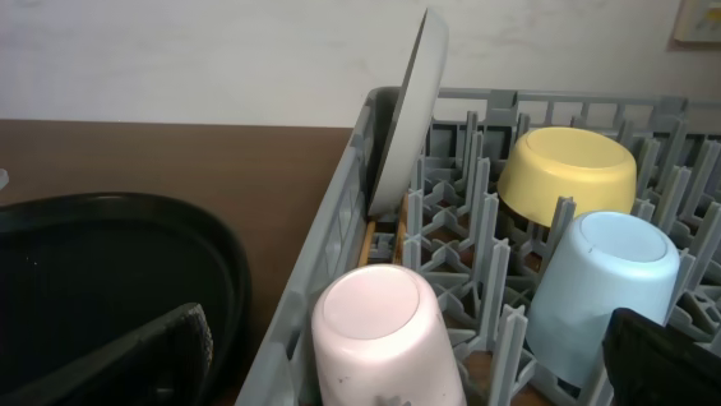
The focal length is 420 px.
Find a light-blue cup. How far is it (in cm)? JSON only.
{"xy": [610, 271], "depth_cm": 20.6}
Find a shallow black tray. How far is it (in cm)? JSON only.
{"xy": [115, 257], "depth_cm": 36.7}
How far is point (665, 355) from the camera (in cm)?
7.3
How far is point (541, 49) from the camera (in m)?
0.57
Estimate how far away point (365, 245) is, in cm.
35.4
